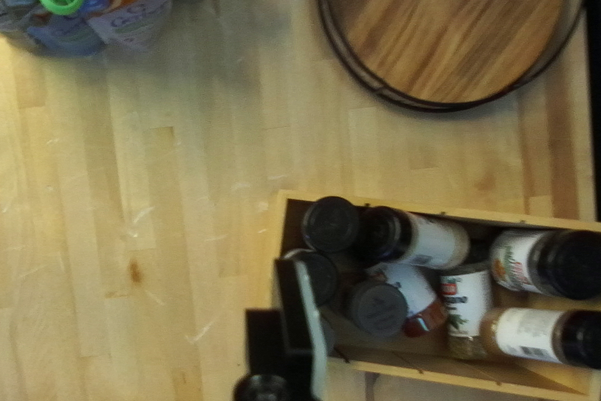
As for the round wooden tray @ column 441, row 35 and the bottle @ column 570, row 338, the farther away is the round wooden tray.
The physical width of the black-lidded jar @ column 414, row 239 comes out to 1.6 in.
